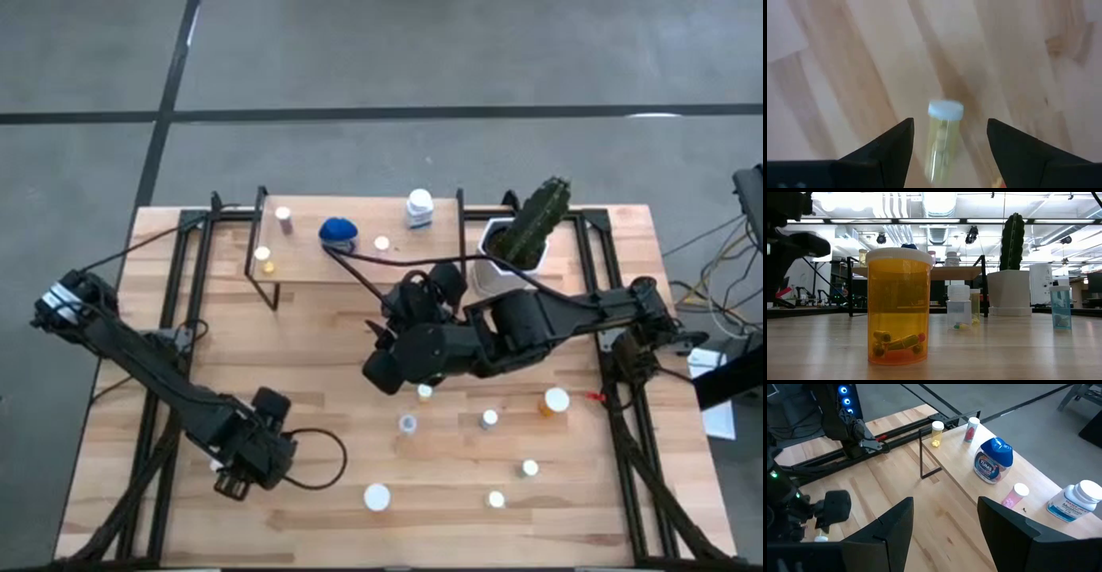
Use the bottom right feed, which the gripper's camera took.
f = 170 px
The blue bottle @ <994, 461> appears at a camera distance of 324mm.
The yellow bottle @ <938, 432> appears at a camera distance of 393mm.
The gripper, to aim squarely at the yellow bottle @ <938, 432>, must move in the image up.
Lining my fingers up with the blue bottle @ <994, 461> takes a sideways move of 103mm to the right.
